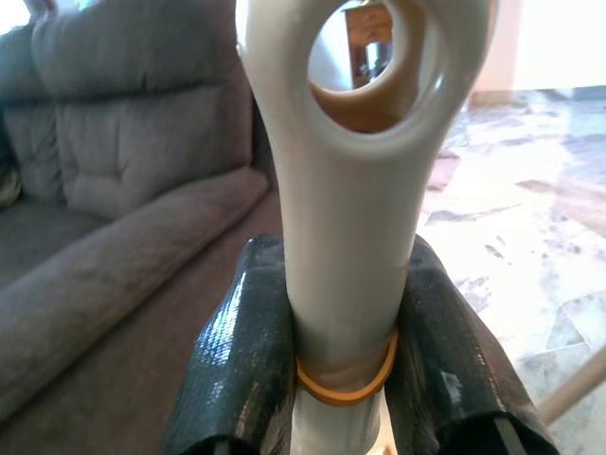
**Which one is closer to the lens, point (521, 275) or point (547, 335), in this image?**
point (547, 335)

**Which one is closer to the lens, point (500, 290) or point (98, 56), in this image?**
point (98, 56)

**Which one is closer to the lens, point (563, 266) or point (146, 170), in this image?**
point (146, 170)

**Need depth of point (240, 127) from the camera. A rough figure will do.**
~85 centimeters

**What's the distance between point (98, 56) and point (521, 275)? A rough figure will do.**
~128 centimeters

